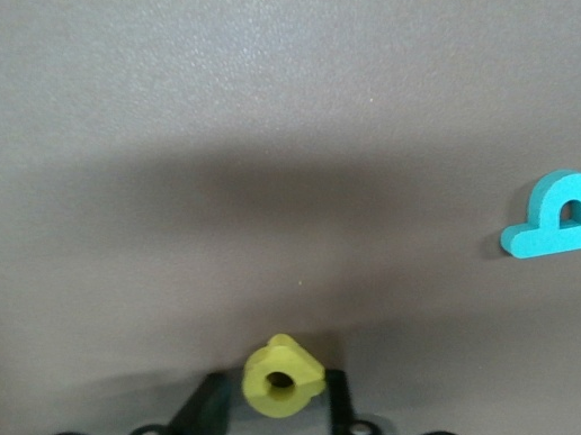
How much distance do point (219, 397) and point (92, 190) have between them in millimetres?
80

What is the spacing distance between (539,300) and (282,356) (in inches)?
3.65

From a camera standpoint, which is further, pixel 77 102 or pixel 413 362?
pixel 413 362

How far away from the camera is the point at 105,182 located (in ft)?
0.45

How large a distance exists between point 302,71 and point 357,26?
2.1 centimetres

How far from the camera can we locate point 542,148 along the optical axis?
13.8 cm

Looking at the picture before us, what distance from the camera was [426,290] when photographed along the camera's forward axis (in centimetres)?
14.8

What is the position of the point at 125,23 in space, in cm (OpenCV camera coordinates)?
(-4.7, -5.5, 12.6)

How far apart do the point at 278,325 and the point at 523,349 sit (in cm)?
9.0

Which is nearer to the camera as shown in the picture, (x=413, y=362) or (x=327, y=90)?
(x=327, y=90)

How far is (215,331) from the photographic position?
0.486 ft

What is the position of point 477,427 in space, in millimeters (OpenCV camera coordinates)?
(72, 80, 161)

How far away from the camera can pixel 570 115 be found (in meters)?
0.14

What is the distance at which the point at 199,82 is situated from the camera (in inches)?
5.14

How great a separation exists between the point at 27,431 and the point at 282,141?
13.6 cm

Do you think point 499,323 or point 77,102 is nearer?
point 77,102

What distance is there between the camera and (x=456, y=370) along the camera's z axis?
0.15 metres

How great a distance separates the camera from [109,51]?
0.420 feet

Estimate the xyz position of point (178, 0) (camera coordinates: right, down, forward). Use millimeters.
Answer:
(-32, -61, 126)

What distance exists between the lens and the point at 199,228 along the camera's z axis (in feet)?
0.46
